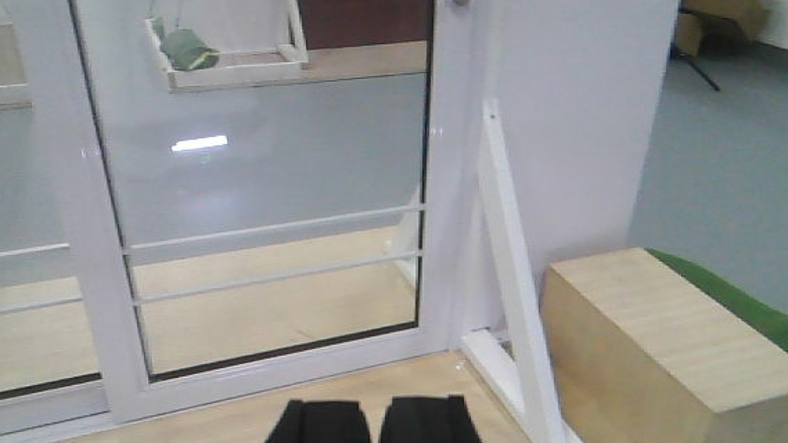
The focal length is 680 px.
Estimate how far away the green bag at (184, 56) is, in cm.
106.4
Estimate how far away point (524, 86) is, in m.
1.293
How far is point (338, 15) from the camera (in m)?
1.139
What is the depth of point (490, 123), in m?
1.285
